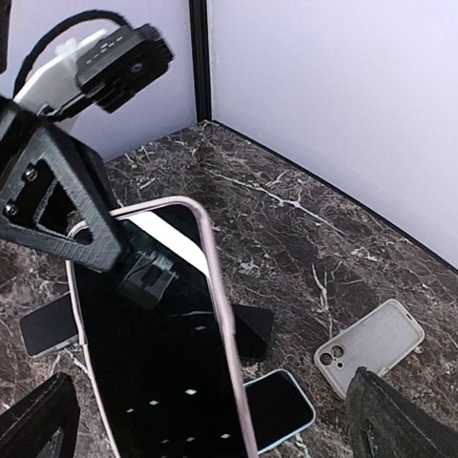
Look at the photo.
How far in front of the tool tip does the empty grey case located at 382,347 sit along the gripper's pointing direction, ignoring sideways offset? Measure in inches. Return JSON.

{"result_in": 7.6}

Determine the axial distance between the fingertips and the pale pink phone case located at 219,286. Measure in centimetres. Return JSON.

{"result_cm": 5.1}

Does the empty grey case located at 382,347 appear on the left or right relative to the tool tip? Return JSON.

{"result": "right"}

